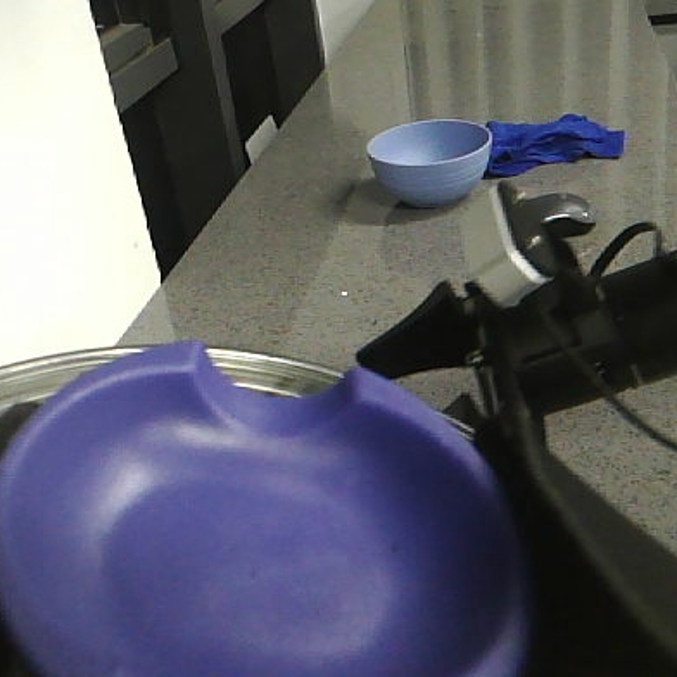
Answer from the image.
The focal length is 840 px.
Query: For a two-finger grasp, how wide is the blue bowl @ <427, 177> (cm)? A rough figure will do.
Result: I'd estimate 13 centimetres.
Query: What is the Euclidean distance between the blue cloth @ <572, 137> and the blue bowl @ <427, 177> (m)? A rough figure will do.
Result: It comes to 0.23 metres.
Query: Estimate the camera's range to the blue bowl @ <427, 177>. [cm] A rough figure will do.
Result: Somewhere near 95 centimetres.
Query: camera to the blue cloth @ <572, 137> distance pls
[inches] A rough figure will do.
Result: The camera is 42 inches from the blue cloth @ <572, 137>.
